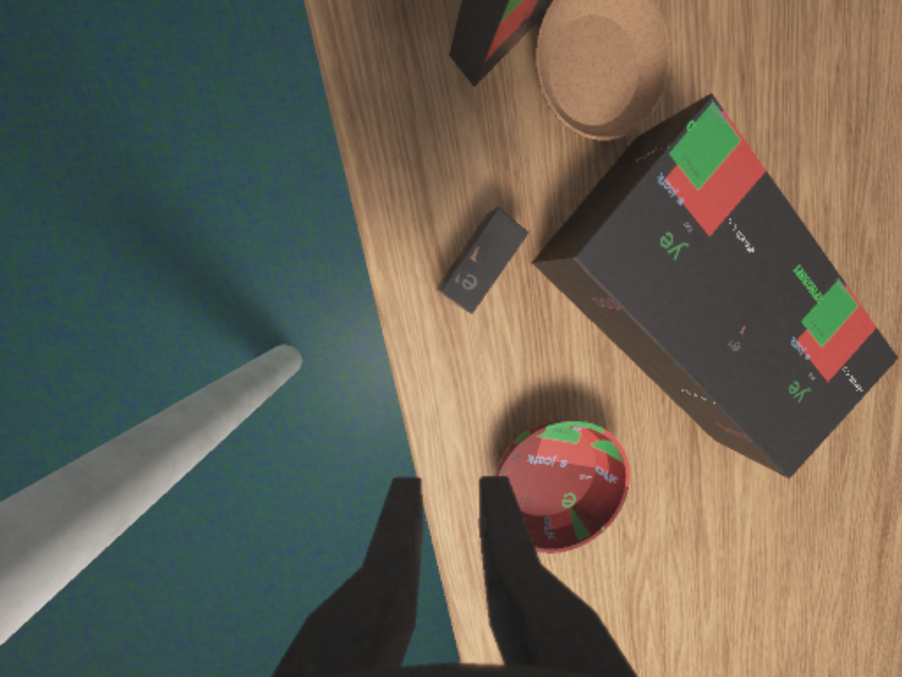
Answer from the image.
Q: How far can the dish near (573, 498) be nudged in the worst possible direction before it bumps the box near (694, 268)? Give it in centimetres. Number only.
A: 5
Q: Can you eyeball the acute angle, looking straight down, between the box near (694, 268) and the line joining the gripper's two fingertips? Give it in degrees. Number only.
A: 41
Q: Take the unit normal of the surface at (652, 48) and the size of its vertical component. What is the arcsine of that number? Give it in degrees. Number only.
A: 46
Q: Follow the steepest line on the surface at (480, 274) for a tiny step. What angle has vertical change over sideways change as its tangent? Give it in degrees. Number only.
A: 0
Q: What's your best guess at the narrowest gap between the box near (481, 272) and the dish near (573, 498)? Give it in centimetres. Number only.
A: 8
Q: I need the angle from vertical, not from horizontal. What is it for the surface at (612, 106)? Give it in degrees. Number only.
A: 89
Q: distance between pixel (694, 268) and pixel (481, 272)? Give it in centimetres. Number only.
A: 10
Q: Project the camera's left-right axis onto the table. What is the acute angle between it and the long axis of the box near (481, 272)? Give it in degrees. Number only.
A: 55
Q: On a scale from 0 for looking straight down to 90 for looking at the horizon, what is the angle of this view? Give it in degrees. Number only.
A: 14
